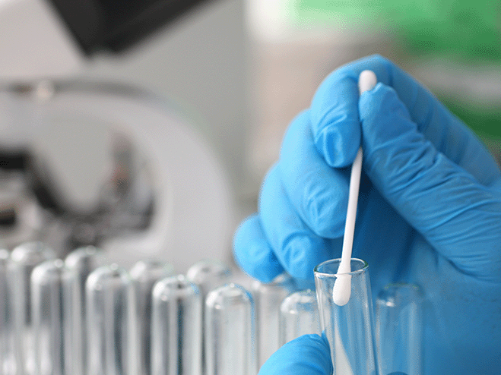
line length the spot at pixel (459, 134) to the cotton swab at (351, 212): 9 centimeters
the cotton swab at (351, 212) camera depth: 31 centimeters
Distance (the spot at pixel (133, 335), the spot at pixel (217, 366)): 4 centimeters
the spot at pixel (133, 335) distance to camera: 36 centimeters
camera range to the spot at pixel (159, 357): 35 centimeters
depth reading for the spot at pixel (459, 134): 38 centimeters
